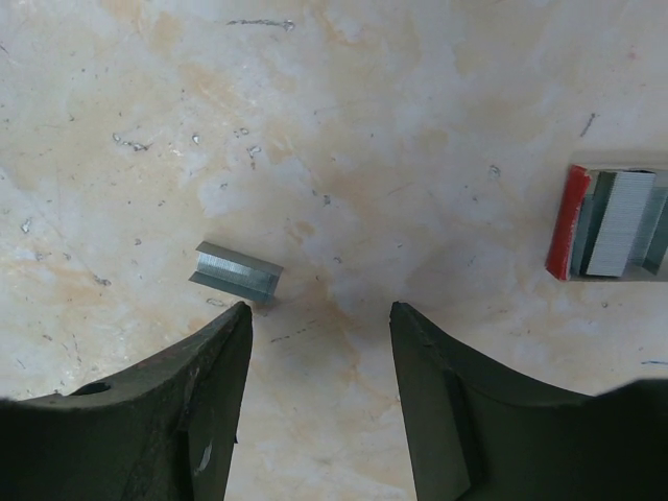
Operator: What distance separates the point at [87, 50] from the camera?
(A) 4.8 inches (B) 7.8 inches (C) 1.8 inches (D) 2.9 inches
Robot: A
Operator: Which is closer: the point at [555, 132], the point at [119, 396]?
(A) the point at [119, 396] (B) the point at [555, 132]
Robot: A
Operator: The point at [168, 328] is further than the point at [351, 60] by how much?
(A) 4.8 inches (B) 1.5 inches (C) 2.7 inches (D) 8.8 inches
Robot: B
